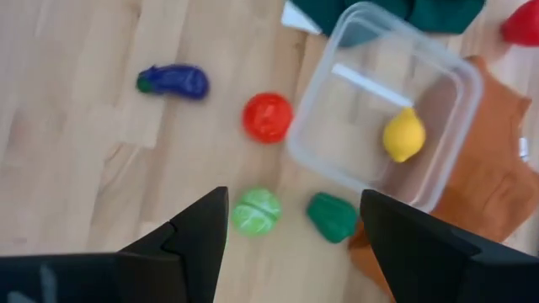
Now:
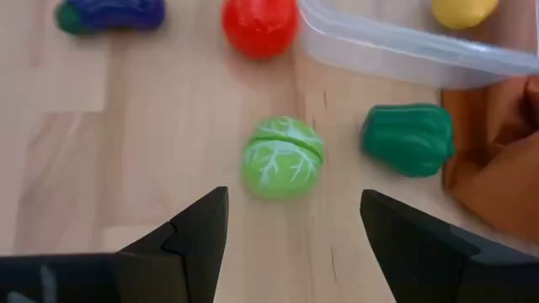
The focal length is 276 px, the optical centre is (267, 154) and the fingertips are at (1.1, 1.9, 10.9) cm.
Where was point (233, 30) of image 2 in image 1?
[248, 125]
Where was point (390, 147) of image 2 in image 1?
[319, 222]
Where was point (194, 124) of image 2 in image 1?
[210, 171]
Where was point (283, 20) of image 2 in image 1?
[280, 129]
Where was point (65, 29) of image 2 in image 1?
[139, 89]
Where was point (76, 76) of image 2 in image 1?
[140, 120]
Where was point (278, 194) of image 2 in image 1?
[247, 235]
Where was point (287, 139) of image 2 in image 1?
[260, 209]
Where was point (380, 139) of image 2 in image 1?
[315, 214]
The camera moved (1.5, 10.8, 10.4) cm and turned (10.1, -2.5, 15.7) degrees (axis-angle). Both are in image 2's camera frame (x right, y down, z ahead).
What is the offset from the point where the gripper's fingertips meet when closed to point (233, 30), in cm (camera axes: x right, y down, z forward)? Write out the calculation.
Same point in image 1: (248, 125)
Lens distortion: small
With the camera's turn undone = (248, 125) rotated by (-10.1, 2.5, -15.7) degrees = (259, 178)
Disparity in y = 178 - 30 = 148 px
Pixels from centre = 178 - 154 = 24 px
Depth = (focal length × move down - pixels from centre × move ahead) / disparity = (276 × 10.8 - 24 × 10.4) / 148 = (2980.8 - 249.6) / 148 = 2731.2 / 148 = 18.5 cm
Right of the camera = (x - centre x) × depth / focal length = (233 - 267) × 18.5 / 276 = -2.3 cm
Down from the camera = (y - centre y) × depth / focal length = (30 - 154) × 18.5 / 276 = -8.3 cm
Offset = (right, down, depth) - fingertips = (-2.3, -8.3, 18.5) - (1.1, 1.9, 10.9) = (-3.4, -10.2, 7.6) cm
If I closed now, would that point be between the fingertips? no
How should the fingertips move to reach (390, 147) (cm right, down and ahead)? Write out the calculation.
Same point in image 1: (319, 222)
Lens distortion: small
With the camera's turn undone = (319, 222) rotated by (-10.1, 2.5, -15.7) degrees = (359, 257)
Disparity in y = 257 - 147 = 110 px
Pixels from centre = 257 - 154 = 103 px
Depth = (focal length × move down - pixels from centre × move ahead) / disparity = (276 × 10.8 - 103 × 10.4) / 110 = (2980.8 - 1071.2) / 110 = 1909.6 / 110 = 17.4 cm
Right of the camera = (x - centre x) × depth / focal length = (390 - 267) × 17.4 / 276 = 7.8 cm
Down from the camera = (y - centre y) × depth / focal length = (147 - 154) × 17.4 / 276 = -0.4 cm
Offset = (right, down, depth) - fingertips = (7.8, -0.4, 17.4) - (1.1, 1.9, 10.9) = (6.7, -2.3, 6.5) cm
If I closed now, would that point be between the fingertips? no
